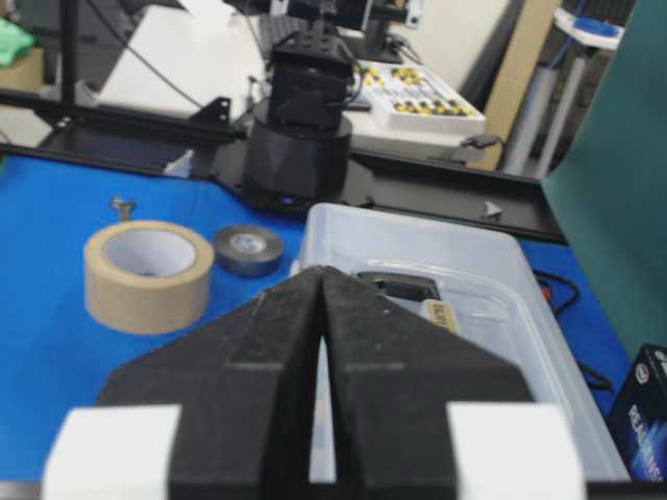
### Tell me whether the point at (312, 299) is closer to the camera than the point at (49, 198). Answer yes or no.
yes

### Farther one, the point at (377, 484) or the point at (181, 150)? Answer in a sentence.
The point at (181, 150) is further away.

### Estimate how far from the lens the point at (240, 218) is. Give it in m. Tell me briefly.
0.775 m, roughly.

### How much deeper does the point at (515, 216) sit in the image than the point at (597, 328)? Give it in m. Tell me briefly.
0.200 m behind.

